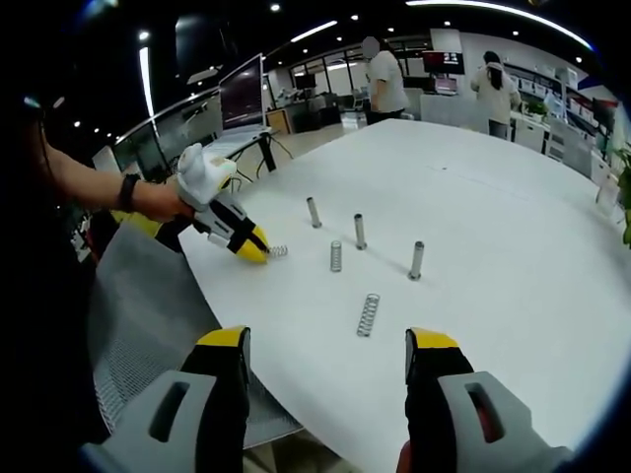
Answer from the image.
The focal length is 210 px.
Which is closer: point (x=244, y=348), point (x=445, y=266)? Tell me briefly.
Point (x=244, y=348) is closer to the camera.
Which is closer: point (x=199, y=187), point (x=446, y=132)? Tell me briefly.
Point (x=199, y=187) is closer to the camera.
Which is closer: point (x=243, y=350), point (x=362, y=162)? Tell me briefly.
Point (x=243, y=350) is closer to the camera.
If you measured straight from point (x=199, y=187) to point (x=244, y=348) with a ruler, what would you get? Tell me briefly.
The distance is about 0.224 metres.
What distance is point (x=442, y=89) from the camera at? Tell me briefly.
Its depth is about 2.135 metres.
